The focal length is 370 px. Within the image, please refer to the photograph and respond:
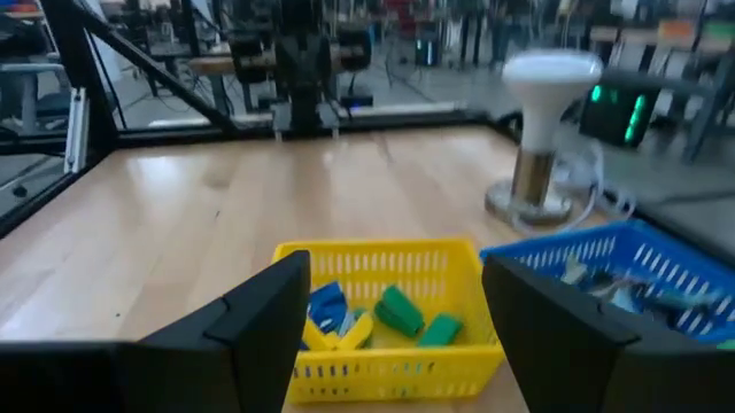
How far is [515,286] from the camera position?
87 mm

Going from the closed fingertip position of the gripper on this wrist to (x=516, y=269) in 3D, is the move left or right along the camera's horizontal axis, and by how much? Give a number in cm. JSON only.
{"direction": "right", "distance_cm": 2.6}

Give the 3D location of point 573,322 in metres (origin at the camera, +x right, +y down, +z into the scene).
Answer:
(0.038, 0.021, 0.068)

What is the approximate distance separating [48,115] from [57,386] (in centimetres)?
289.2

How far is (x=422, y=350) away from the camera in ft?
0.697

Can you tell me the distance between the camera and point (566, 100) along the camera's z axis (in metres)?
0.372

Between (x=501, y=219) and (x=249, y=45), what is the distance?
39.5cm

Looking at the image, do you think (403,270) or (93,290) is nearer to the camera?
(403,270)

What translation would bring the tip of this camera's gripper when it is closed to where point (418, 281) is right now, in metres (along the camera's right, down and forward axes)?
(0.033, 0.043, 0.201)

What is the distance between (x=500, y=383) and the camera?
0.249m

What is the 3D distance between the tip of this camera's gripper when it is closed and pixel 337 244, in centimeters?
19.4

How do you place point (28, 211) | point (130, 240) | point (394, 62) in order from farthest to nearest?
point (394, 62)
point (28, 211)
point (130, 240)

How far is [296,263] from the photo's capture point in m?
0.095

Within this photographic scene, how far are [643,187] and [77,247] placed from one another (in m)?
3.008

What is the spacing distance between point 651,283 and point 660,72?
374.6 cm

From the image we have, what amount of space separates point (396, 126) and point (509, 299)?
0.693 metres

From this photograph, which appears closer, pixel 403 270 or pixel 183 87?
pixel 403 270

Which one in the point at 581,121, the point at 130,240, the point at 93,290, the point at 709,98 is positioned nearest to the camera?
the point at 93,290

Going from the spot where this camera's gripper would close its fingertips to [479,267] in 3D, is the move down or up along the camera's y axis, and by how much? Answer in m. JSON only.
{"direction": "down", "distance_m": 0.025}

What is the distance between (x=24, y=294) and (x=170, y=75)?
0.431 m

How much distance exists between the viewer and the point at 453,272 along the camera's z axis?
0.997 feet

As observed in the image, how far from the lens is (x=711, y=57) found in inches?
110.77

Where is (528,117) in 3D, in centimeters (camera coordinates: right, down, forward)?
(17.9, -9.9, 41.0)

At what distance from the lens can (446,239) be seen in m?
0.302

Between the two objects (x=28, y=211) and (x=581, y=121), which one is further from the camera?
(x=581, y=121)

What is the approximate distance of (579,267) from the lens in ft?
0.988

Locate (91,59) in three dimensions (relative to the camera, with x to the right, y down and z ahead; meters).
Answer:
(-0.450, -0.242, 0.605)
